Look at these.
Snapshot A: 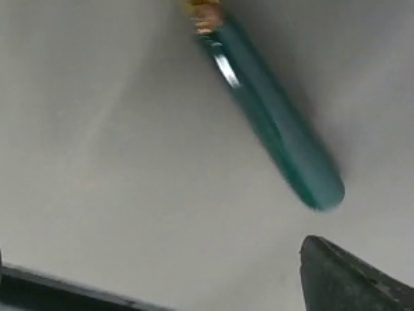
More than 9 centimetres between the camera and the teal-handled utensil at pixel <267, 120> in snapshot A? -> yes
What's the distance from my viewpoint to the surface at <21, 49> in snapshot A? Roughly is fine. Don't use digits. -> fourteen centimetres
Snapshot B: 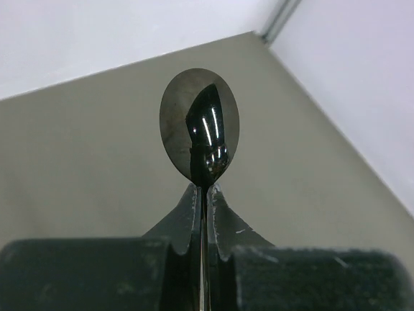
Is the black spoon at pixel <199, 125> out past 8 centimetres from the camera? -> yes
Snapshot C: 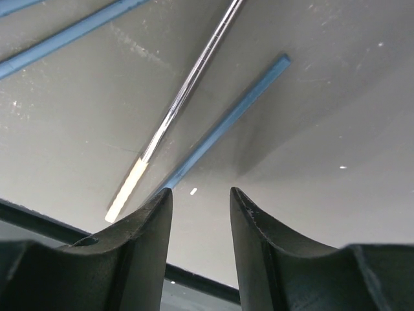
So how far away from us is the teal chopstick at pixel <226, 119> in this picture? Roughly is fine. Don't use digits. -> thirteen centimetres
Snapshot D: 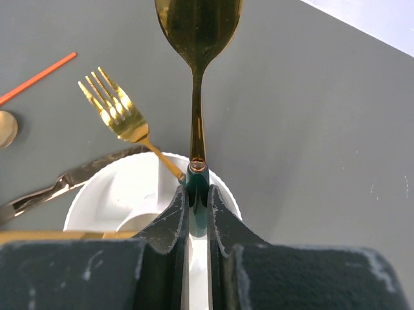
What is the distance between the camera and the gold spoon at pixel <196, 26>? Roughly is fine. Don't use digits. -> eleven centimetres
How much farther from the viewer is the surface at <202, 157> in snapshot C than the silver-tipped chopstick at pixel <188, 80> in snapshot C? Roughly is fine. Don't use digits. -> three centimetres
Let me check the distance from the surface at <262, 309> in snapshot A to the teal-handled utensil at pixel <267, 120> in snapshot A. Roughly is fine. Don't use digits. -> fourteen centimetres
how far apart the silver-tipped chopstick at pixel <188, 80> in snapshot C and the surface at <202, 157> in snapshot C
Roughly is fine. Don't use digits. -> five centimetres
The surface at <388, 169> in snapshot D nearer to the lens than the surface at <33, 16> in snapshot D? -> no
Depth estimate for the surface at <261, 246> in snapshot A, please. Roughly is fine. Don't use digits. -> twenty-two centimetres
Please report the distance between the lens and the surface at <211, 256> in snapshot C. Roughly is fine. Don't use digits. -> twenty-four centimetres
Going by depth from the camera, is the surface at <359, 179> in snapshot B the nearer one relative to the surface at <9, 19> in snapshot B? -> no
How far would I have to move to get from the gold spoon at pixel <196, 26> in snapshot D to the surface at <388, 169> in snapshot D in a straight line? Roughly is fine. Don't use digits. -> thirty-four centimetres
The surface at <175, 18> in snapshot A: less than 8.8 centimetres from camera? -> no
